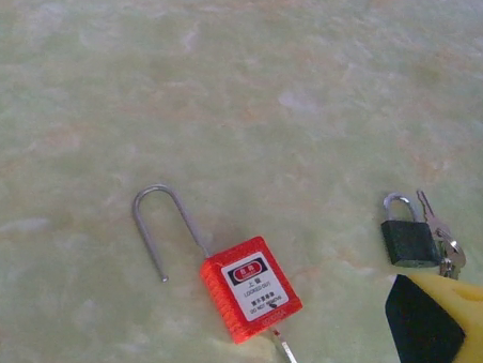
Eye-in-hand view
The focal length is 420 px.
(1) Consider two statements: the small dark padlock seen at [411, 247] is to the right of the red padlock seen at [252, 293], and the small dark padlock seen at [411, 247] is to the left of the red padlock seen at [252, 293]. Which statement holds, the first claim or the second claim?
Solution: the first claim
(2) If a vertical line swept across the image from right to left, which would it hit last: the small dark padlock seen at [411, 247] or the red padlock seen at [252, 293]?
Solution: the red padlock
